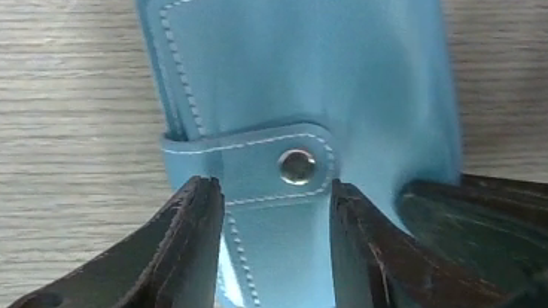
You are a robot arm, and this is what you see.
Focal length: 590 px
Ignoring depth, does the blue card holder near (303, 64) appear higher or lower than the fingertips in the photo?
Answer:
Higher.
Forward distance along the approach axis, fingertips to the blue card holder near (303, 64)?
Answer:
0.024 m.
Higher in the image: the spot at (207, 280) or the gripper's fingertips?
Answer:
The gripper's fingertips.
